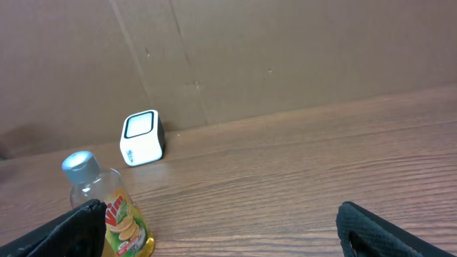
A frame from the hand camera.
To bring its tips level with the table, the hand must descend 185 millimeters.
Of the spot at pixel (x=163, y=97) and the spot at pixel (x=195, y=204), the spot at pixel (x=163, y=97) is higher.
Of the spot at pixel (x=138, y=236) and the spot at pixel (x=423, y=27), the spot at pixel (x=423, y=27) is higher.
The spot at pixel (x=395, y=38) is 128 millimeters above the table.
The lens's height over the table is 255 millimeters.
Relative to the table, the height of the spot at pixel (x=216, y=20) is 254 millimeters.
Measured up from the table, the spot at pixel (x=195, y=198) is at 0 millimeters.
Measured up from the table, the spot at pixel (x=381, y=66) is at 70 millimeters.
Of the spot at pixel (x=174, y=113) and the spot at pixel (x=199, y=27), the spot at pixel (x=199, y=27) is higher.
